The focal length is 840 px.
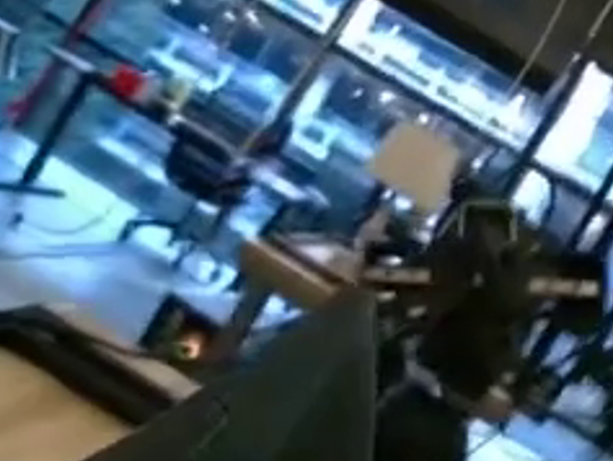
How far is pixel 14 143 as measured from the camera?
4934 millimetres

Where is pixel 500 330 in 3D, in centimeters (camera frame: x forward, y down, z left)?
(60.8, 7.3, -14.3)

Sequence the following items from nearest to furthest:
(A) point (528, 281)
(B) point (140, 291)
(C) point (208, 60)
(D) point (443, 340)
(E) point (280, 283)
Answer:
(A) point (528, 281), (D) point (443, 340), (E) point (280, 283), (B) point (140, 291), (C) point (208, 60)

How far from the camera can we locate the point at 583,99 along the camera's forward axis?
4597 millimetres

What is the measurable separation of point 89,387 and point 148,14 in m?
4.44

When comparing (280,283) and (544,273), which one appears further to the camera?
(280,283)

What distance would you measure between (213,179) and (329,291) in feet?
9.01

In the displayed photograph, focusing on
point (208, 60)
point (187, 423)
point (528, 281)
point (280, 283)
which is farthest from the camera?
point (208, 60)

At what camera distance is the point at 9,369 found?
773 millimetres

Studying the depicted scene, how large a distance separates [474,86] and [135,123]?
1.91m

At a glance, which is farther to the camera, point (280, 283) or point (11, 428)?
point (280, 283)

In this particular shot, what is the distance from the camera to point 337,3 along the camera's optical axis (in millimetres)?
4820

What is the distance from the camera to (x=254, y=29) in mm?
4872

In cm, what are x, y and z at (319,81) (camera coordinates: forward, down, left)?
(477.7, -84.7, -8.7)

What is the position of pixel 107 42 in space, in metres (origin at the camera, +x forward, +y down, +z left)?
(4.976, -1.081, 1.115)

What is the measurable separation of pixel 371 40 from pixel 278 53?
1.768 ft

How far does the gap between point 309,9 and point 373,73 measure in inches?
21.13

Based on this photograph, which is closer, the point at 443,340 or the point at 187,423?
the point at 187,423

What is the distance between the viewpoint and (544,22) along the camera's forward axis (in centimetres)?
465.5

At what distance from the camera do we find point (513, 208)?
2.170ft

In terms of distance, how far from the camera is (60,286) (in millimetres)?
3632

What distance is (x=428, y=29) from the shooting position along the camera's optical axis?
4750 mm

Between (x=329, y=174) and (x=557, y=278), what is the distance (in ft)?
13.62
